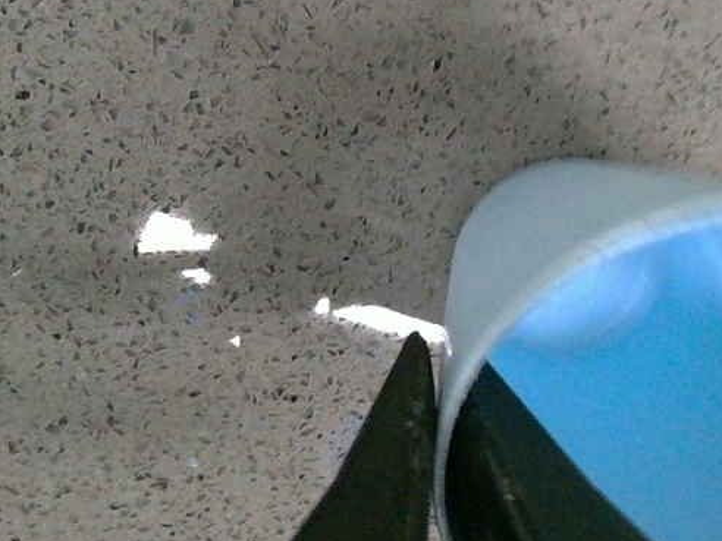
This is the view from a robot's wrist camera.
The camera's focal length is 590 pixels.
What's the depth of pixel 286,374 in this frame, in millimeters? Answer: 152 millimeters
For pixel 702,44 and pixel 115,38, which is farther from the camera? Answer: pixel 702,44
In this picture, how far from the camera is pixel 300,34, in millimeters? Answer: 133 millimeters
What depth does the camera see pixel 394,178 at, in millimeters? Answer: 145 millimeters
